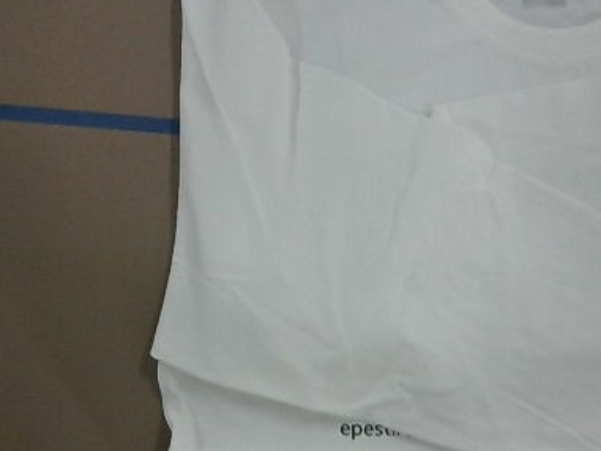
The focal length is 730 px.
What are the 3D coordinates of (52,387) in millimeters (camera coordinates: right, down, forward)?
(-146, 95, 418)

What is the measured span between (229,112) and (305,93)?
0.168ft

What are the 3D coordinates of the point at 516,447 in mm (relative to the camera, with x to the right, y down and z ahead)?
(129, 133, 449)

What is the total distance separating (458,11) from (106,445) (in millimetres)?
361

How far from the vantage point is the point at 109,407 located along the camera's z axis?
0.42 metres

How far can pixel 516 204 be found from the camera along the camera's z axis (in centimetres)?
48.7

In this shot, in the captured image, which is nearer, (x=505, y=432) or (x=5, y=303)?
(x=5, y=303)

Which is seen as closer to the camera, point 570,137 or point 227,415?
point 227,415

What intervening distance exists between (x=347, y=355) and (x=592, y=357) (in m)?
0.15

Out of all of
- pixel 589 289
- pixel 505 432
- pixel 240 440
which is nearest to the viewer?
pixel 240 440

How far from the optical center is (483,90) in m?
0.50

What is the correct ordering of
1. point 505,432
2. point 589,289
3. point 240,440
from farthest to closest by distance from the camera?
point 589,289, point 505,432, point 240,440

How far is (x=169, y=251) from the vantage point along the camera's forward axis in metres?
0.45

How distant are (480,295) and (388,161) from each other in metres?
0.10

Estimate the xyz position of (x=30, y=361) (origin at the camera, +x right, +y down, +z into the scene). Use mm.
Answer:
(-159, 81, 419)

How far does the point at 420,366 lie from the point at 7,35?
32.8 centimetres

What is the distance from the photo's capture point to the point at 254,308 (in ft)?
1.43

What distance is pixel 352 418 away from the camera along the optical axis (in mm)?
430

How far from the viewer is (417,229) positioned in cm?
47.1

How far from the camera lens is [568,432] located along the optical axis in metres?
0.46

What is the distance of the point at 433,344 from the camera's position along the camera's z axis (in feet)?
1.48

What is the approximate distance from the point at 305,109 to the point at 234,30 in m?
0.07

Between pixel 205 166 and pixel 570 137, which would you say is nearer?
pixel 205 166
